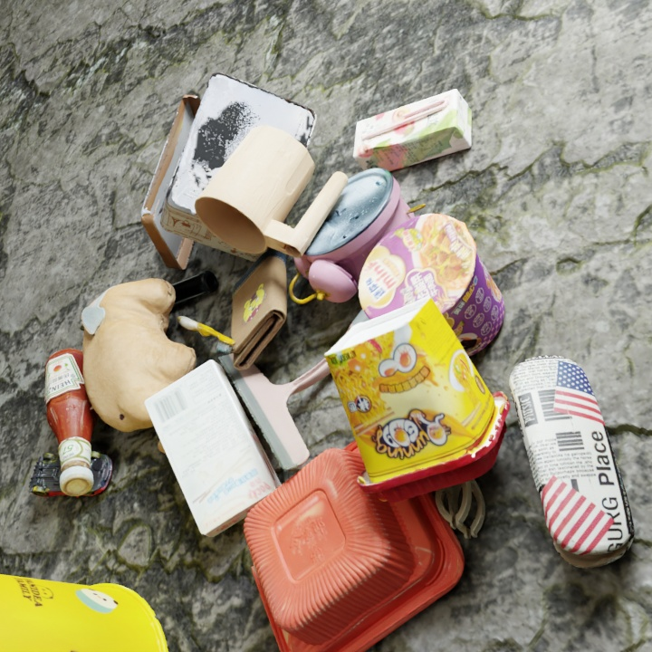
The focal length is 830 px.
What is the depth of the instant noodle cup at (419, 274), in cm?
73.2
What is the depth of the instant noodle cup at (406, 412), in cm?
64.3
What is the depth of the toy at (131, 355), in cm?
92.6
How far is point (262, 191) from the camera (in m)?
0.791
